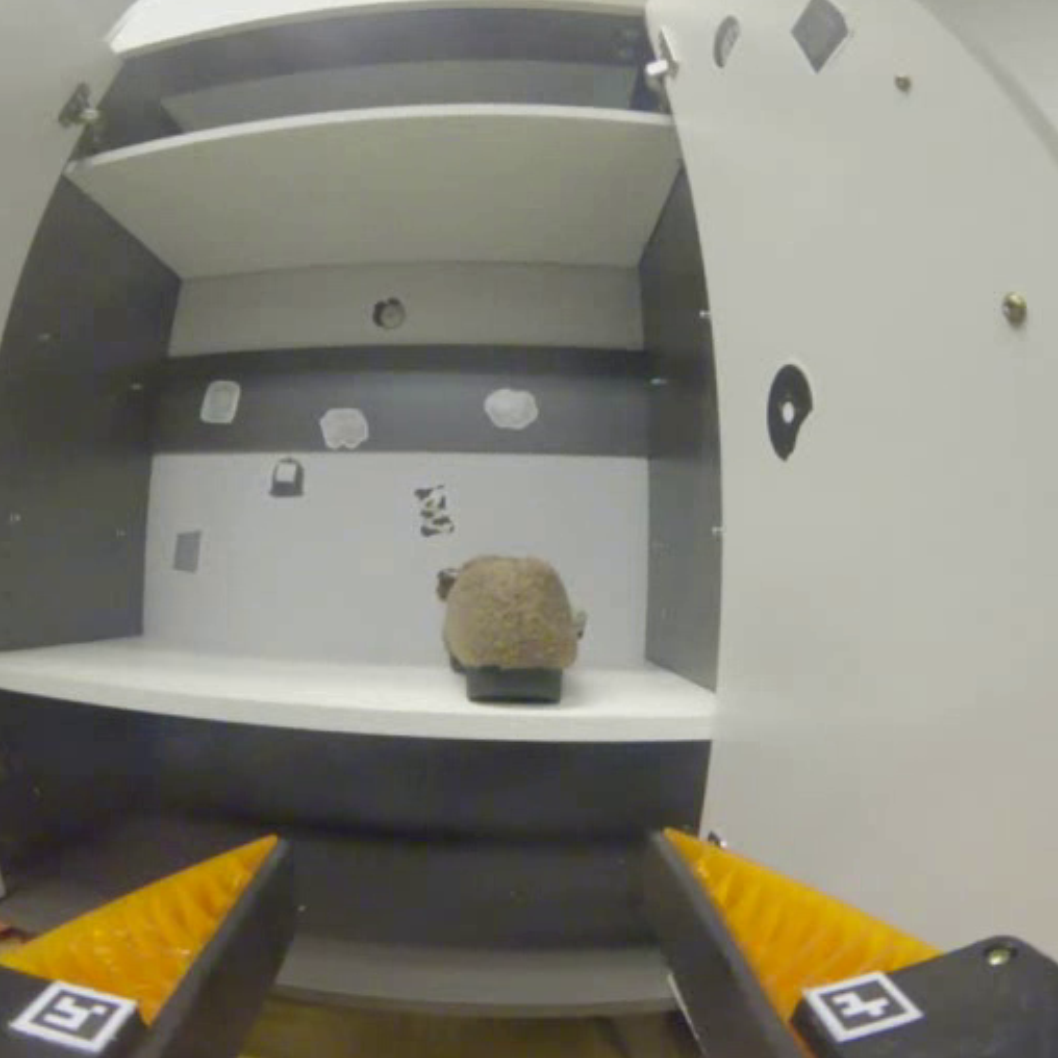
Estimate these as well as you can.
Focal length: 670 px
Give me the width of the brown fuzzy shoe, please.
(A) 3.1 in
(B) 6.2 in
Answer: A
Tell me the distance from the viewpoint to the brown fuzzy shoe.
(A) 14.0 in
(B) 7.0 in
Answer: A
